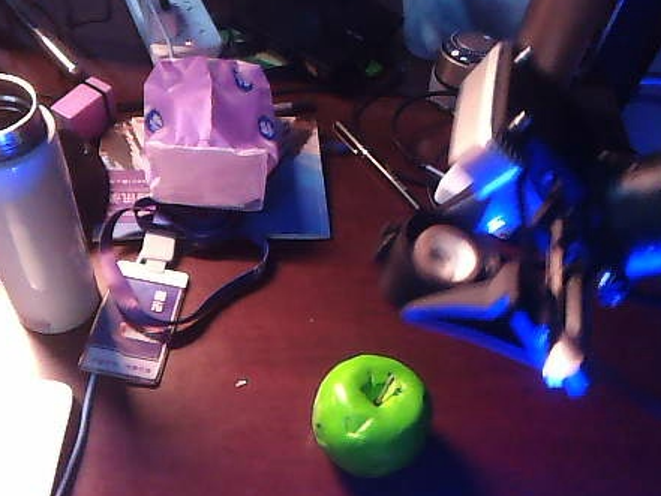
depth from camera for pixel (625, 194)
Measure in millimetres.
332

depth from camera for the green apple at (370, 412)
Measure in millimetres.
436

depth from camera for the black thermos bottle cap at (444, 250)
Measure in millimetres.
395

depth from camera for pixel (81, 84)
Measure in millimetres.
651

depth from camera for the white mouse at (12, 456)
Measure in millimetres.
448

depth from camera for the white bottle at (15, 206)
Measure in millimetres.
416

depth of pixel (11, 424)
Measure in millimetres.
462

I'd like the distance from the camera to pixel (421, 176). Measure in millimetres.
681

